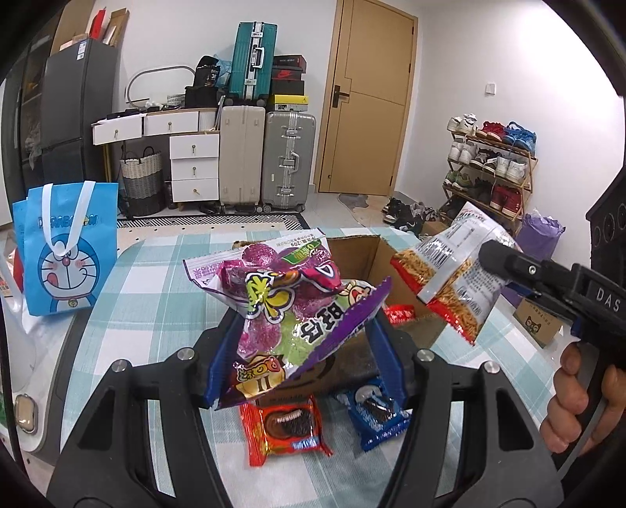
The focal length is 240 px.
i need the depth for the shoe rack @ 489,164
I need it in m.
Answer:
The camera is 1.240 m from the shoe rack @ 489,164.
Checking: how far is the red cookie pack @ 284,426 from the blue cookie pack @ 376,414? I need it in m.
Answer:
roughly 0.087 m
The surface at 494,183 is how far from the camera? I need it in m.
Answer:
1.269 m, roughly.
Tell me how far into the scene the open cardboard box @ 376,254 sits, measured from the camera. I need it in m.
Answer:
Close to 0.329 m.
Ranking the red cookie pack @ 284,426 and the surface at 235,312 by distance from the camera, which comes out farther?
Answer:
The red cookie pack @ 284,426 is more distant.
